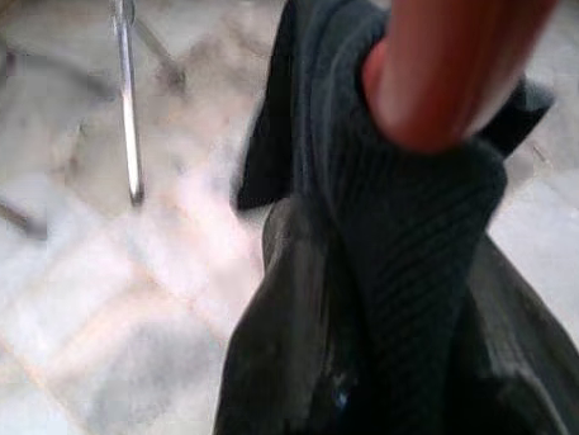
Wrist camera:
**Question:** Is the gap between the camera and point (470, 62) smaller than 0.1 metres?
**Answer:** yes

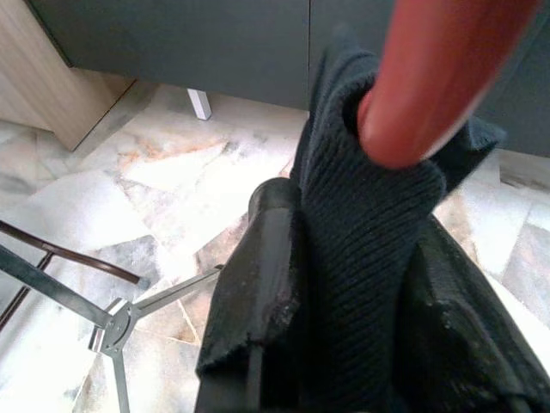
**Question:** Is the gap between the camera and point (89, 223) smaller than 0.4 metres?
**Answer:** no

